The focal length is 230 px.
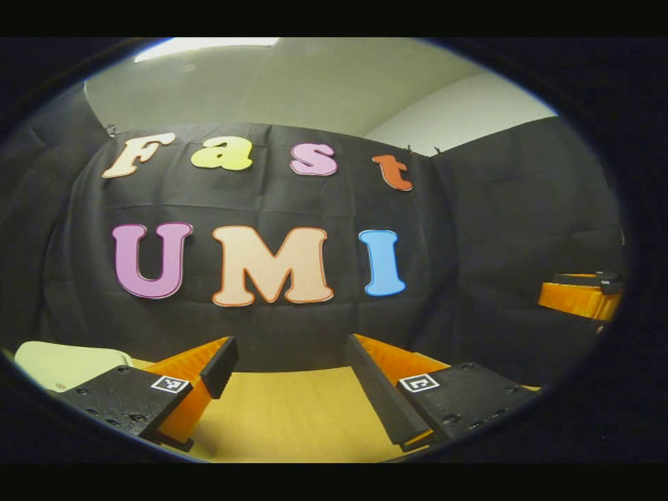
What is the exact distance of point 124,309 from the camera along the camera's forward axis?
0.432 m

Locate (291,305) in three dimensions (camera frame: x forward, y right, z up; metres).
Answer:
(0.617, -0.122, -0.185)

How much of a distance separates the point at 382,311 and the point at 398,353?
0.611m

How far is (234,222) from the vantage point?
60.9cm

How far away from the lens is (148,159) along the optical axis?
54.4 cm

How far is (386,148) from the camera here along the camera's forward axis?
0.976 meters

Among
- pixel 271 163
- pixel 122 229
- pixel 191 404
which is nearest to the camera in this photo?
pixel 191 404

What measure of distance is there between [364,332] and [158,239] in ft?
2.406

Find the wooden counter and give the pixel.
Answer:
(281, 417)

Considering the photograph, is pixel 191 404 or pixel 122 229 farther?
pixel 122 229

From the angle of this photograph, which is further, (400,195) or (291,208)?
(400,195)

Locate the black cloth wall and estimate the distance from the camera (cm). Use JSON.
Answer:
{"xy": [281, 202], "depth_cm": 68.8}

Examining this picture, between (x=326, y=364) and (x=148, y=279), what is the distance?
2.155ft

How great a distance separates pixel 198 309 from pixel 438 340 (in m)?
0.846

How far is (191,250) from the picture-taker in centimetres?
53.8

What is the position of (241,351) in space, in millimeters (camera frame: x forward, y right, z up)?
(562, -268, -352)

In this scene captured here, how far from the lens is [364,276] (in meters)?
0.716

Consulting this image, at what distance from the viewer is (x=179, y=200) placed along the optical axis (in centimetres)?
56.2

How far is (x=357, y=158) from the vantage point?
2.904 ft

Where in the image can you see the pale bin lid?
[65,363]
